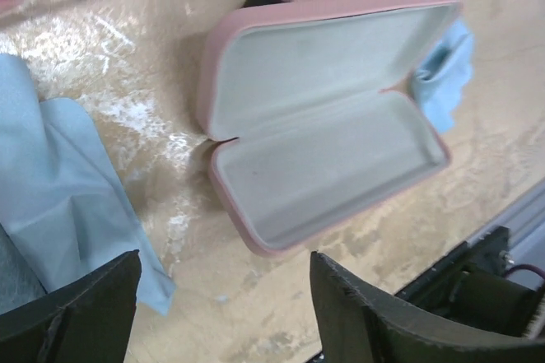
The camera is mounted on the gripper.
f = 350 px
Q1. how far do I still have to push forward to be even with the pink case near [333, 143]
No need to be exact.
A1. Looks like 10 centimeters.

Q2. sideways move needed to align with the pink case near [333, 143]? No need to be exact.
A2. Close to 7 centimeters to the right.

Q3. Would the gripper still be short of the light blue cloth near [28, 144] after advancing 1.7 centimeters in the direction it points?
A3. Yes

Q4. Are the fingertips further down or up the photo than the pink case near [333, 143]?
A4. In the photo, the fingertips appear further down.

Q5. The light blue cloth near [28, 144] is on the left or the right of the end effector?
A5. left

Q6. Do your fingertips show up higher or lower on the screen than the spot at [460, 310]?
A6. In the picture, the fingertips appear higher than the spot at [460, 310].

